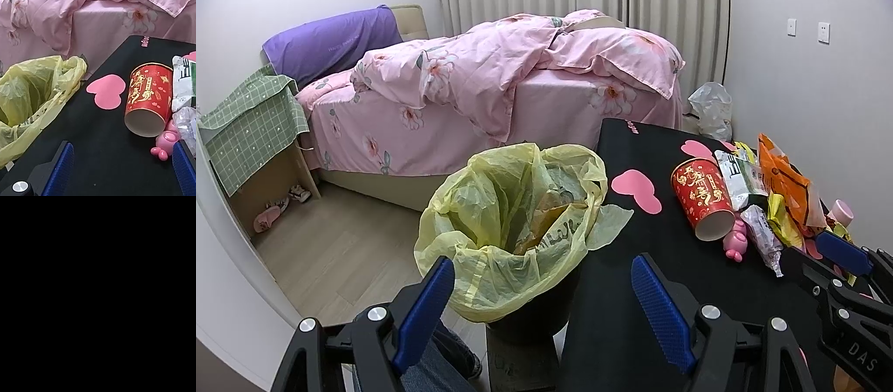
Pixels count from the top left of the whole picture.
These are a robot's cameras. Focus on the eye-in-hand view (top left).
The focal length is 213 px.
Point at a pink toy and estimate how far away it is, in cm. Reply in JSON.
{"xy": [164, 141], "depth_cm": 23.3}
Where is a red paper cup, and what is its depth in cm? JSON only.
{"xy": [148, 98], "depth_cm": 24.8}
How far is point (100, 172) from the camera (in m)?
0.224
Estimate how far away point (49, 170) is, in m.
0.090
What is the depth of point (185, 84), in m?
0.261
